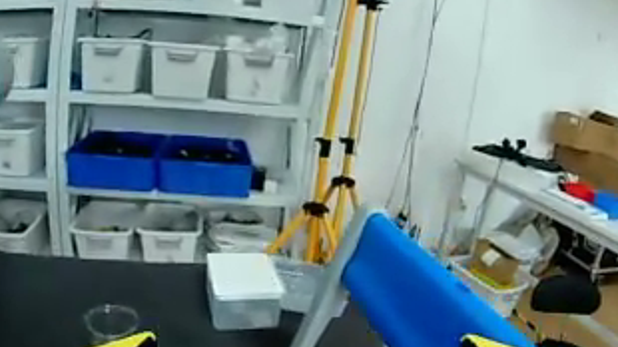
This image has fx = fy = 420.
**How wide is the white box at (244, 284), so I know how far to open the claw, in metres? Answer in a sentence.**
The real-world width of the white box at (244, 284) is close to 0.110 metres.

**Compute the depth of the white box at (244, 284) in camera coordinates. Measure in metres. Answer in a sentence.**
The distance between the lens and the white box at (244, 284) is 0.608 metres.

